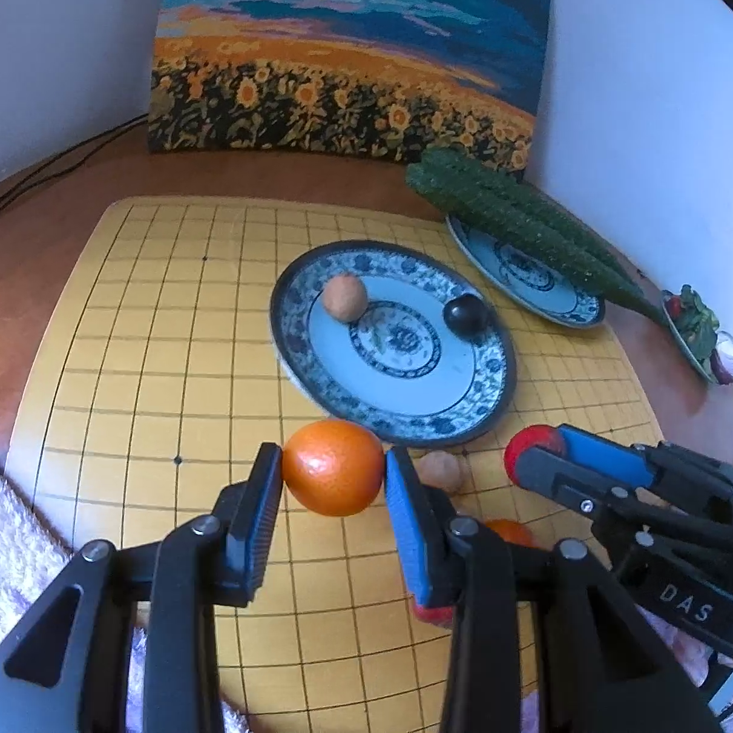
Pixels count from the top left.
**Question:** I'm about to grab the tan round fruit at pixel (344, 298). How wide is it?
**Answer:** about 2.6 cm

**Question:** How far back from the lens is the dark fruit at pixel (465, 314)?
**Answer:** about 20.8 cm

**Question:** Tell which is farther away: the tan round fruit at pixel (344, 298) or the sunflower painting at pixel (345, 68).
**Answer:** the sunflower painting

**Question:** How far into the scene is the blue-patterned plate at pixel (297, 285), counting from the camera?
**Answer:** about 21.2 cm

